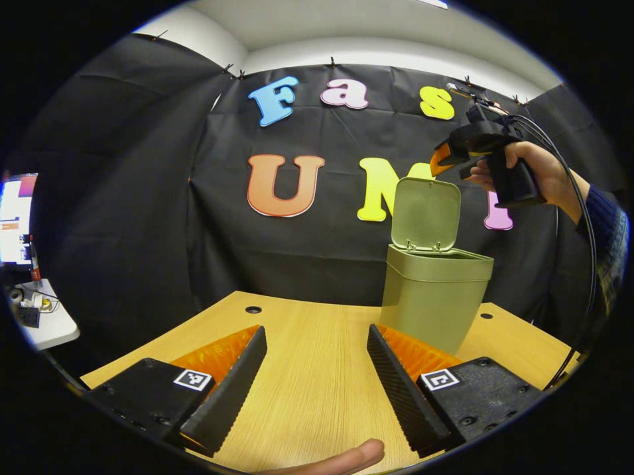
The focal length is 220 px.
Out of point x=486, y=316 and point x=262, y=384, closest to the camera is point x=262, y=384.
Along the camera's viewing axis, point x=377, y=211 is 32.4 inches out.
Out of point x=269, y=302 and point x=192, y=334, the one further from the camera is point x=269, y=302.
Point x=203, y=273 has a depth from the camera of 32.7 inches.
